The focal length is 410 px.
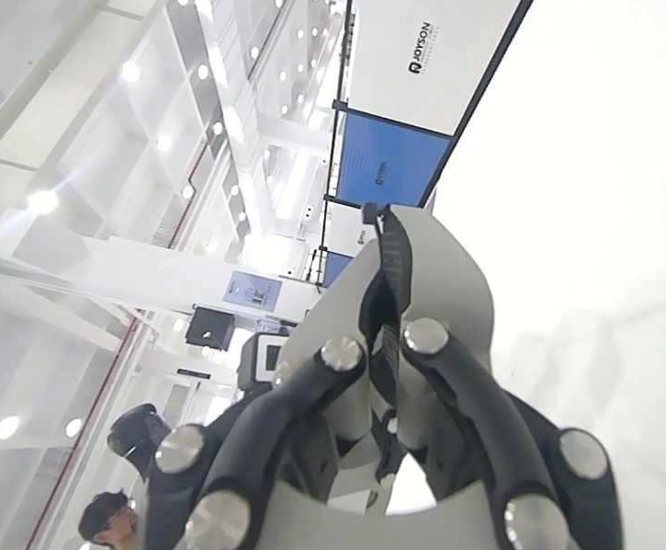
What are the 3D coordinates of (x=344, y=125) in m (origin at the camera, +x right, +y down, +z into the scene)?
(0.105, -1.055, 2.814)

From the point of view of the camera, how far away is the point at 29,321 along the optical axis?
467.2 centimetres

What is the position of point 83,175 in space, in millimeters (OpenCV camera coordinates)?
(-2390, -1031, 4553)

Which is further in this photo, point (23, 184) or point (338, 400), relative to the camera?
point (23, 184)

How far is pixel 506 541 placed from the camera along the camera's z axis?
5.8 cm

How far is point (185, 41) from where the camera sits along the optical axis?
4.93 meters

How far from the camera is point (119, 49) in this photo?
4150 mm

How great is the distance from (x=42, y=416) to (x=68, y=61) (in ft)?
11.75

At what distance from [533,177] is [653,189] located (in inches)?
5.63

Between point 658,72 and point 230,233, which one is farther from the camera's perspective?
point 230,233

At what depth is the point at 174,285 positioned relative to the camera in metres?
4.22

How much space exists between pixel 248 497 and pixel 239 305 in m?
4.15

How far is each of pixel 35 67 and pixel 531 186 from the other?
5.02 metres

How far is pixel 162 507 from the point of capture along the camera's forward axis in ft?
0.25

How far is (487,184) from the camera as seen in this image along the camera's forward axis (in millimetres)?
397

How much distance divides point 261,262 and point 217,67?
2603 mm

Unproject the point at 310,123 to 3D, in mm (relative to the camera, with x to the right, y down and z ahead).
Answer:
(-284, -2241, 5986)

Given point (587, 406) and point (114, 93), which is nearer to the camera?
point (587, 406)

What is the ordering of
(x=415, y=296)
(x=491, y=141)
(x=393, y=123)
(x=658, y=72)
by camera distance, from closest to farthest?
(x=415, y=296) < (x=658, y=72) < (x=491, y=141) < (x=393, y=123)

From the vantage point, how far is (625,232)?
16.8 centimetres

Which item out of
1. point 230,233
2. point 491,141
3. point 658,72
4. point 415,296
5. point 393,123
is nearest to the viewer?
point 415,296

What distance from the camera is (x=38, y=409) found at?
198.46 inches

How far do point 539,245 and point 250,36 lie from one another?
6.08 m
